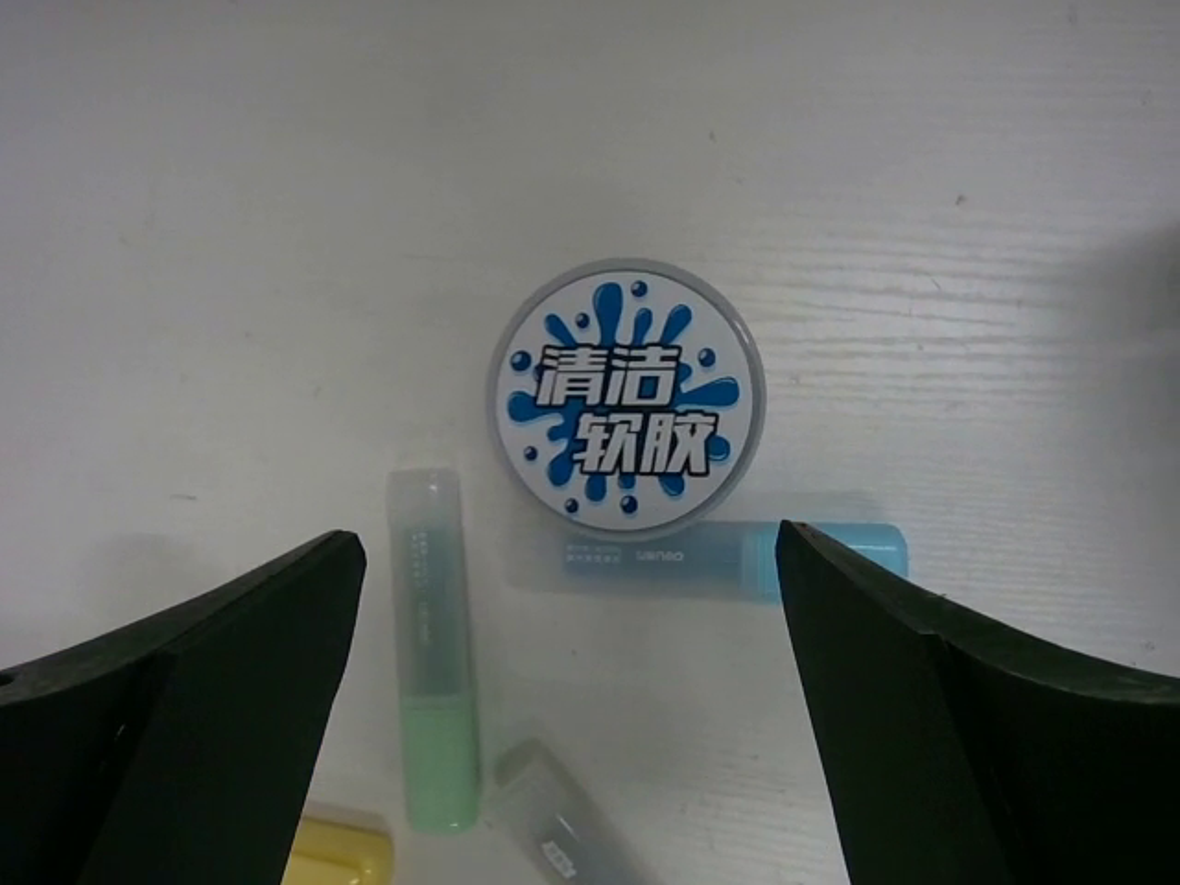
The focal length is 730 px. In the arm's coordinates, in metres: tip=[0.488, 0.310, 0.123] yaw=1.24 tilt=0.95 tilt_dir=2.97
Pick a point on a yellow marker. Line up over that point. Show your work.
Yellow marker: pixel (329, 852)
Where the gripper would land: (586, 537)
Gap right in the picture ≈ -0.106 m
Gap up in the picture ≈ -0.110 m
Picture right, in the arm's axes = (cos(yaw), sin(yaw)) = (cos(1.24), sin(1.24)) = (0.325, 0.946)
Picture up, in the arm's axes = (-sin(yaw), cos(yaw)) = (-0.946, 0.325)
Move = gap right × picture right + gap up × picture up = -0.106 × (0.325, 0.946) + (-0.110) × (-0.946, 0.325) = (0.070, -0.136) m
Target = tip + move = (0.488, 0.310) + (0.070, -0.136) = (0.558, 0.174) m
Length of the move = √(0.070² + (-0.136)²) = 0.153 m
Lined up already (within 0.02 m)? 0.153 ≥ 0.02, so no
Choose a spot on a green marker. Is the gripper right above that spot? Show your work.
Green marker: pixel (439, 732)
Where the gripper would land: (586, 537)
Gap right in the picture ≈ -0.063 m
Gap up in the picture ≈ -0.066 m
Picture right, in the arm's axes = (cos(yaw), sin(yaw)) = (cos(1.24), sin(1.24)) = (0.325, 0.946)
Picture up, in the arm's axes = (-sin(yaw), cos(yaw)) = (-0.946, 0.325)
Move = gap right × picture right + gap up × picture up = -0.063 × (0.325, 0.946) + (-0.066) × (-0.946, 0.325) = (0.042, -0.081) m
Target = tip + move = (0.488, 0.310) + (0.042, -0.081) = (0.530, 0.229) m
Length of the move = √(0.042² + (-0.081)²) = 0.091 m
Lined up (within 0.02 m)? 0.091 ≥ 0.02, so no
